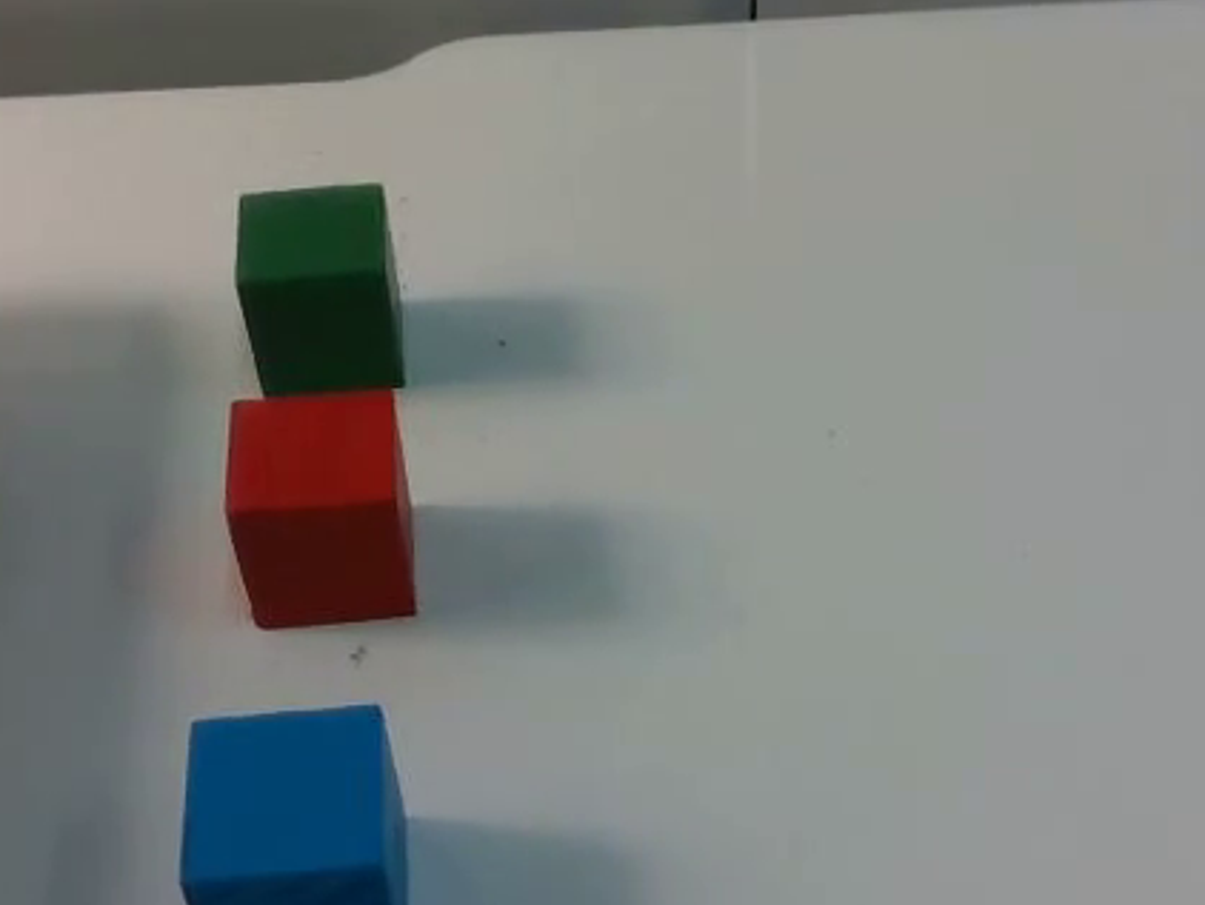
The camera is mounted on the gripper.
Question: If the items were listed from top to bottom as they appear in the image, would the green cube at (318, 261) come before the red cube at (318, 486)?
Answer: yes

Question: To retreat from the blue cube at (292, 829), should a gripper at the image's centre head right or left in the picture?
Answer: right

